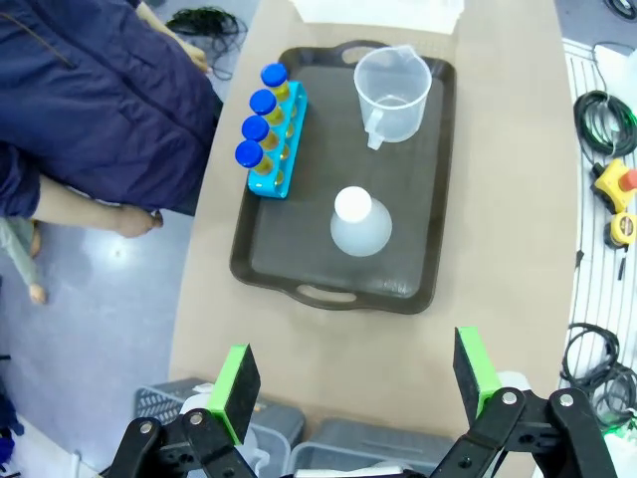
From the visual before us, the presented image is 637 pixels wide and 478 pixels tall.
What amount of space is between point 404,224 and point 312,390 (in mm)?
271

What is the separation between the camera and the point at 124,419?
4.971 feet

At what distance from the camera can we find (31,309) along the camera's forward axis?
1.728m

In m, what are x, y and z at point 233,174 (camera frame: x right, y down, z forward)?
(-0.139, -0.111, 0.558)

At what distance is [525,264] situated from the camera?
0.462 m

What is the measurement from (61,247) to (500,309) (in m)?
2.160

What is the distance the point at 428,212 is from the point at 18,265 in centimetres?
213.3

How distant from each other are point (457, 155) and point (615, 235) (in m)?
0.378

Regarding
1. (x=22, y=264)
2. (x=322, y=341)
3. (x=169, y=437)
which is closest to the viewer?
(x=169, y=437)

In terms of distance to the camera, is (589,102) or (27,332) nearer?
(589,102)

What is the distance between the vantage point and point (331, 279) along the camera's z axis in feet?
1.655

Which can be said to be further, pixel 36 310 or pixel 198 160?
pixel 36 310

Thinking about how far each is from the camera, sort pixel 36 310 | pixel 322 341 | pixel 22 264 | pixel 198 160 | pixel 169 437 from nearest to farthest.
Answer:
1. pixel 169 437
2. pixel 322 341
3. pixel 198 160
4. pixel 22 264
5. pixel 36 310

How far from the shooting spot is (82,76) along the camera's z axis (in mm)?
403

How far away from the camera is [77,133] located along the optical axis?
444mm

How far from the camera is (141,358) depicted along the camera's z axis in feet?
5.048

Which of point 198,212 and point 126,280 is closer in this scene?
point 198,212

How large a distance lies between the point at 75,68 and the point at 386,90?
0.473m

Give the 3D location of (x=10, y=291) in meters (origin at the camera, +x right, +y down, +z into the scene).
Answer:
(-2.112, 0.319, 1.792)

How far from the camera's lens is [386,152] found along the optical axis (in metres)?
0.515

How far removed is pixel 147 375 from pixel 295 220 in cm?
143.6

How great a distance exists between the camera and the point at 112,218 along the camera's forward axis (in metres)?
0.635

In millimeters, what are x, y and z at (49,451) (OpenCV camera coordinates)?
(-1759, 1343, 1571)
